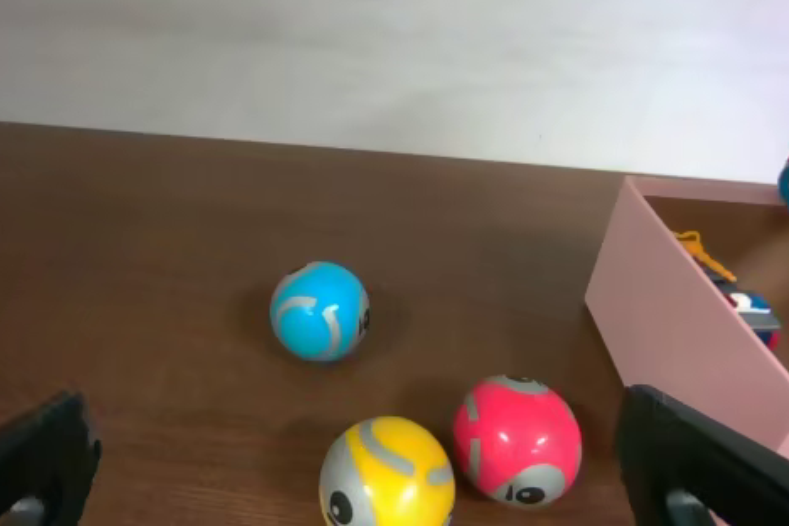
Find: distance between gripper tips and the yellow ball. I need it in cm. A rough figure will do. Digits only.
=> 14
